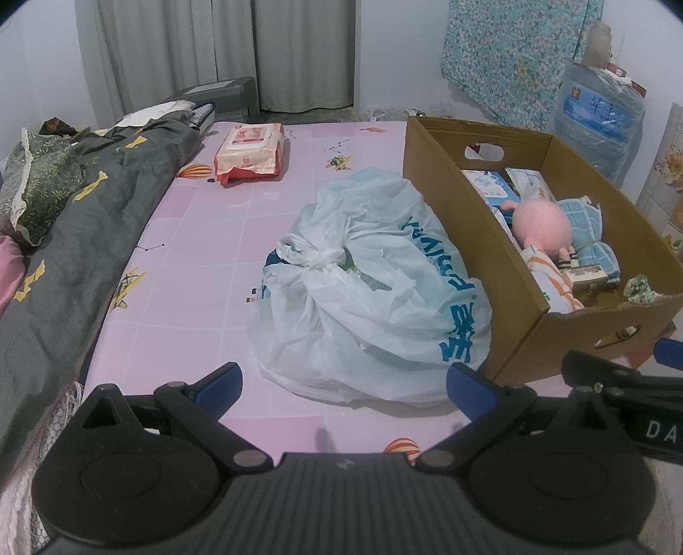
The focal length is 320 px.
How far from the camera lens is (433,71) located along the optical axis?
1.735 metres

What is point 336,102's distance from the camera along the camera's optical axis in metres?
2.181

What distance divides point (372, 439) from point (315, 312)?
0.113 metres

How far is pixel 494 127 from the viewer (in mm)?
431

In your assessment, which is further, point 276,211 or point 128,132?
point 128,132

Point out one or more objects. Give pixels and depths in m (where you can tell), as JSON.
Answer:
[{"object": "pink bed", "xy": [192, 265], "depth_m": 0.362}, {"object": "dark grey duvet", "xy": [64, 239]}, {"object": "tied white plastic bag", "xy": [367, 290], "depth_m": 0.222}]

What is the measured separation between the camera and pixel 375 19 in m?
1.504

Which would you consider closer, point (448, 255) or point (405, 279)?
point (405, 279)

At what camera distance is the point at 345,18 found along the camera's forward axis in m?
1.654

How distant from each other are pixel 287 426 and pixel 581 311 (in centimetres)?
25.1

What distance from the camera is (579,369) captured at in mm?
118

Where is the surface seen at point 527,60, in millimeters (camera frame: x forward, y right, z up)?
(938, 790, 988)

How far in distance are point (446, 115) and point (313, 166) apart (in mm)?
1731

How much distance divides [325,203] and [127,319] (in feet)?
0.840

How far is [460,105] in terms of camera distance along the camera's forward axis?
1.656 meters

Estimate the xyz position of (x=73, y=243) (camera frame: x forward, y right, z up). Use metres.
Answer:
(0.305, -0.360, 0.061)

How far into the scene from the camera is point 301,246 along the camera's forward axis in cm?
27.4

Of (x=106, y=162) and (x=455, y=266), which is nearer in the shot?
(x=455, y=266)
